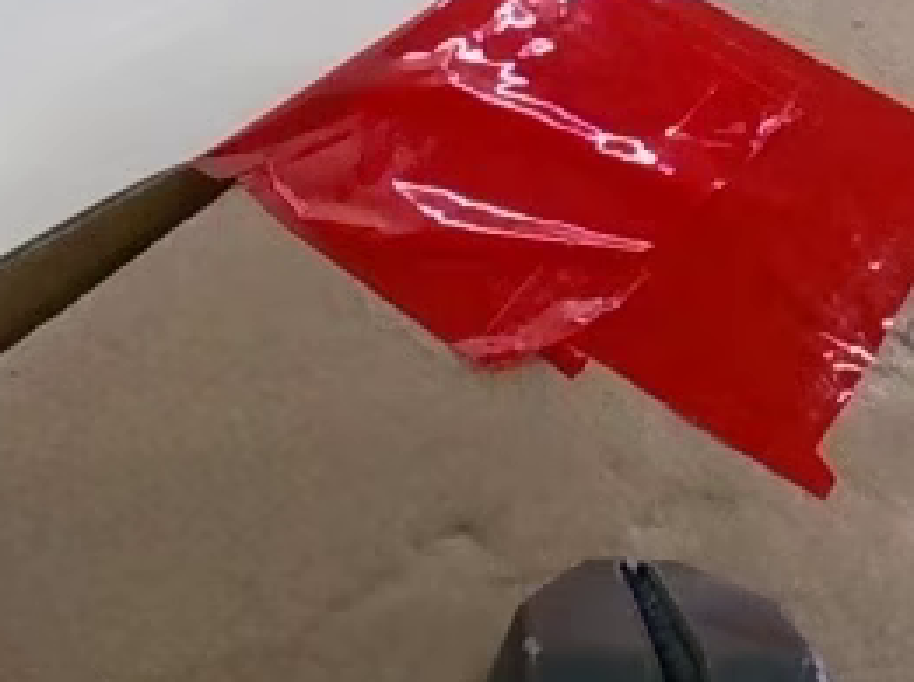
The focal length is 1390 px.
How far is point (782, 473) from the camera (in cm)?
11.2
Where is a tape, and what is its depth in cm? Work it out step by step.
Location: (611, 187)
Opposite edges: (352, 62), (888, 329)
Span in pixels = √((888 − 352)² + (329 − 62)²) = 599 px
Real span ≈ 5.6 cm
Distance from the camera = focal length × real span / span in pixels = 1390 × 5.6 / 599 = 13.0 cm
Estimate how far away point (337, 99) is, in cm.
12.7
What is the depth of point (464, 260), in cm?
11.9
